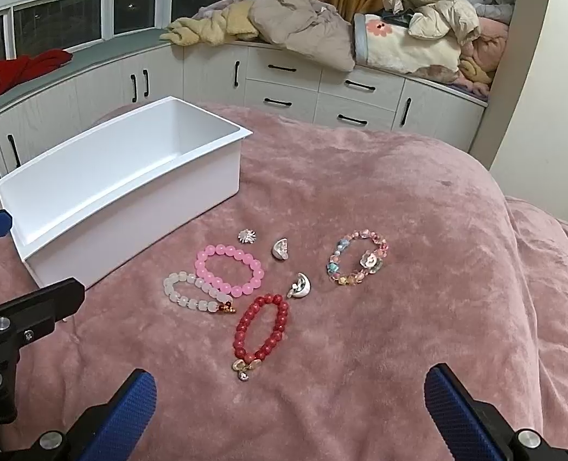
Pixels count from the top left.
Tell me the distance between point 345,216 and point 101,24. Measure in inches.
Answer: The distance is about 79.6 in.
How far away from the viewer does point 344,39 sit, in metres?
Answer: 1.236 m or so.
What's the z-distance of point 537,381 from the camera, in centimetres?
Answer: Roughly 23.7 cm from the viewpoint.
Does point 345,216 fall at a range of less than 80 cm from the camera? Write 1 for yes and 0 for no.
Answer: 1
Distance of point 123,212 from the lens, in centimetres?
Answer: Depth: 31.6 cm.
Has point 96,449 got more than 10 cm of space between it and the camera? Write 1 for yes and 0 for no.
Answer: 0
